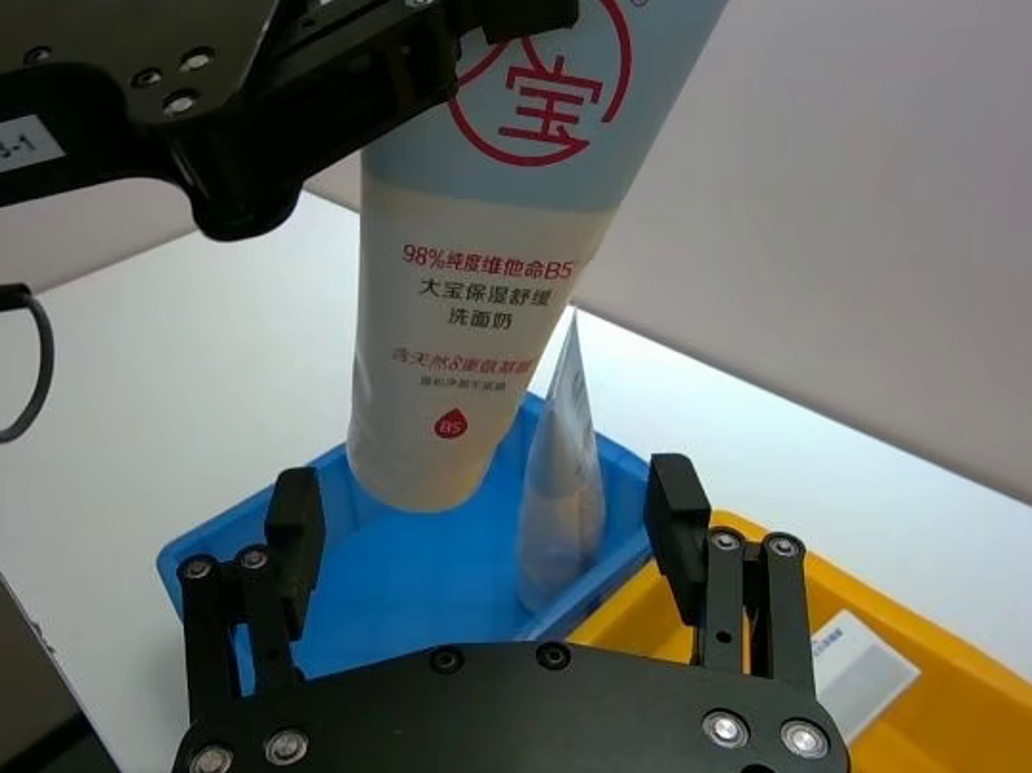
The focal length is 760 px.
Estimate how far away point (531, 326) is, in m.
0.18
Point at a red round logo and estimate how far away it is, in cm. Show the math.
Pixel: (531, 106)
Edges: (478, 149), (627, 23)
Size in the image = sqrt((627 - 478)^2 + (149 - 23)^2) = 195 px
Physical size ≈ 3.4 cm
Distance = focal length * physical size / size in the image = 760 * 3.4 / 195 = 13.3 cm
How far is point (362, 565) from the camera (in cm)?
47.4
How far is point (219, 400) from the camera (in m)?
0.64
